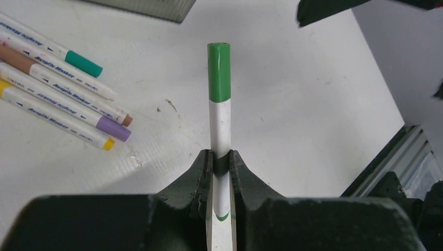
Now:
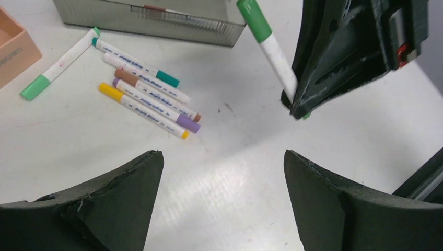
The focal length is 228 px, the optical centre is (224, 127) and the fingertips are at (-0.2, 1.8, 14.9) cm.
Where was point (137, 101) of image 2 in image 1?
[32, 97]
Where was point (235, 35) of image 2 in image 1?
[185, 8]
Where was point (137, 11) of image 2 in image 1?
out of view
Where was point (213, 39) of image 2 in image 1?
[154, 10]
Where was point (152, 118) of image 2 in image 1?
[57, 123]
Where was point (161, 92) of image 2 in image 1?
[73, 85]
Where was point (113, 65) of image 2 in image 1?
out of view
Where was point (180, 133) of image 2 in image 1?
[101, 143]
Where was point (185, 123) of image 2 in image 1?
[109, 129]
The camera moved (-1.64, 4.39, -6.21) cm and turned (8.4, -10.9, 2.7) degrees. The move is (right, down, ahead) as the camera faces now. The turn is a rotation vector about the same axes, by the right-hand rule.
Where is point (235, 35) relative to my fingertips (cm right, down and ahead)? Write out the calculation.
Match in image 1: (185, 8)
Lens distortion: small
Corrected for the turn = (185, 8) rotated by (-8.4, 10.9, -2.7) degrees = (225, 50)
Disparity in y = 50 - 35 = 15 px
Pixels from centre = 50 - 127 = -77 px
Depth = (focal length · move down - pixels from centre · move ahead) / disparity = (228 · 4.39 - (-77) · (-6.21)) / 15 = (1000.92 - 478.17) / 15 = 522.75 / 15 = 34.9 cm
Right of the camera = (x - centre x) · depth / focal length = (235 - 224) · 34.9 / 228 = 1.7 cm
Down from the camera = (y - centre y) · depth / focal length = (35 - 127) · 34.9 / 228 = -14.1 cm
Offset = (right, down, depth) - fingertips = (1.7, -14.1, 34.9) - (-0.2, 1.8, 14.9) = (1.9, -15.9, 20.0) cm
Between the fingers? no
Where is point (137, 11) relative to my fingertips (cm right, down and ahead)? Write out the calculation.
Match in image 1: out of view, so can't triangulate
Depth ≈ 28.4 cm
Right of the camera ≈ -11.0 cm
Down from the camera ≈ -14.6 cm
Offset = (right, down, depth) - fingertips = (-11.0, -14.6, 28.4) - (-0.2, 1.8, 14.9) = (-10.8, -16.4, 13.5) cm
Between the fingers? no
